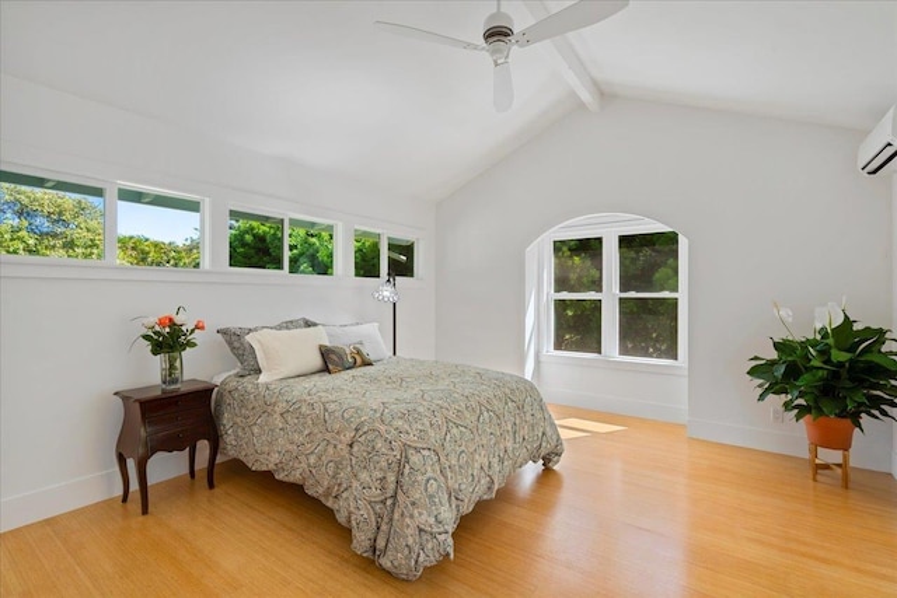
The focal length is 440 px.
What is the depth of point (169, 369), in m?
2.83
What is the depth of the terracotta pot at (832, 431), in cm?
291.0
